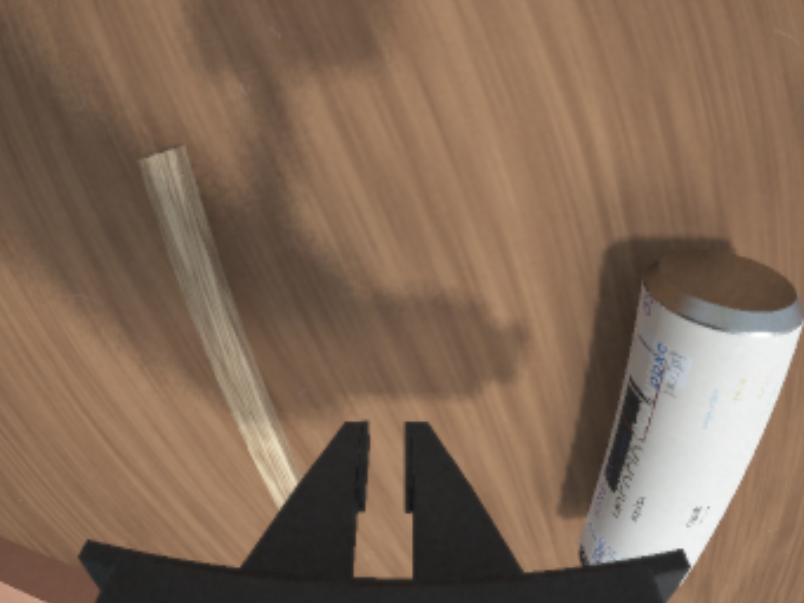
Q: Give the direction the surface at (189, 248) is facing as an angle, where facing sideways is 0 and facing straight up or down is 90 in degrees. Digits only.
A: 89
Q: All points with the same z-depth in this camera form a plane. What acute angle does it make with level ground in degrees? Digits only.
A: 27
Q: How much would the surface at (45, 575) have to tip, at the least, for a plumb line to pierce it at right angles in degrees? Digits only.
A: 90
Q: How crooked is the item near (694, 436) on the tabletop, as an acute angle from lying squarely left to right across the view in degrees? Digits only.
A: 87
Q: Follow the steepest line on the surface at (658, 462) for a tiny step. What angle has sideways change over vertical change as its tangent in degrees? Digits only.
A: 43
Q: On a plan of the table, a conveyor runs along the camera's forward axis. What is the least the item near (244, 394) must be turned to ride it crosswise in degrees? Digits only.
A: 79
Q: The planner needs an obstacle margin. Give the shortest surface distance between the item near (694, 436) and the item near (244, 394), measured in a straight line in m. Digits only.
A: 0.114
